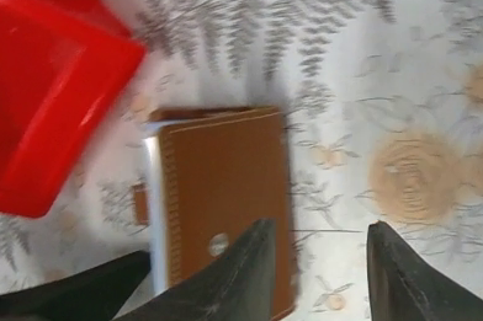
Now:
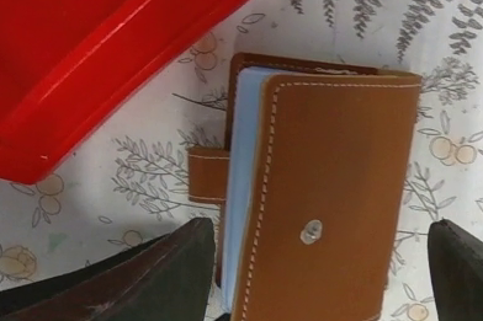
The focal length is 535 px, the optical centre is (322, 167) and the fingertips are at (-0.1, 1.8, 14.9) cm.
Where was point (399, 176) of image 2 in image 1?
[281, 187]
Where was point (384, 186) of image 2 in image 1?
[267, 197]
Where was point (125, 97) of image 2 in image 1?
[81, 153]
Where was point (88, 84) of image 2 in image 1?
[47, 144]
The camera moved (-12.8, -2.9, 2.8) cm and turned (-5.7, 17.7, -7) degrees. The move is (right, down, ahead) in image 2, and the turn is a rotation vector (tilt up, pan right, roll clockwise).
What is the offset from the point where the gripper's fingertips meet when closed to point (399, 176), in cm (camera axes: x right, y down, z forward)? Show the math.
Match in image 1: (281, 187)
Lens distortion: small
Corrected for the turn = (281, 187) rotated by (5.7, -17.7, 7) degrees = (106, 117)
Parallax in x = 106 - 399 = -293 px
Pixels from centre = 106 - 322 = -216 px
Depth = (focal length * move right - pixels from centre * move ahead) / parallax = (535 * (-12.8) - (-216) * 2.8) / (-293) = (-6848 - (-604.8)) / (-293) = -6243.2 / (-293) = 21.3 cm
Right of the camera = (x - centre x) * depth / focal length = (399 - 322) * 21.3 / 535 = 3.1 cm
Down from the camera = (y - centre y) * depth / focal length = (176 - 167) * 21.3 / 535 = 0.4 cm
Offset = (right, down, depth) - fingertips = (3.1, 0.4, 21.3) - (-0.1, 1.8, 14.9) = (3.2, -1.4, 6.4) cm
Would closing now pinch that exact spot? no
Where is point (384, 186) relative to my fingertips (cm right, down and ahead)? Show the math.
Match in image 1: (267, 197)
Lens distortion: small
Corrected for the turn = (267, 197) rotated by (5.7, -17.7, 7) degrees = (89, 125)
Parallax in x = 89 - 384 = -295 px
Pixels from centre = 89 - 322 = -233 px
Depth = (focal length * move right - pixels from centre * move ahead) / parallax = (535 * (-12.8) - (-233) * 2.8) / (-295) = (-6848 - (-652.4)) / (-295) = -6195.6 / (-295) = 21.0 cm
Right of the camera = (x - centre x) * depth / focal length = (384 - 322) * 21.0 / 535 = 2.4 cm
Down from the camera = (y - centre y) * depth / focal length = (186 - 167) * 21.0 / 535 = 0.7 cm
Offset = (right, down, depth) - fingertips = (2.4, 0.7, 21.0) - (-0.1, 1.8, 14.9) = (2.5, -1.1, 6.1) cm
Would closing now pinch that exact spot? no
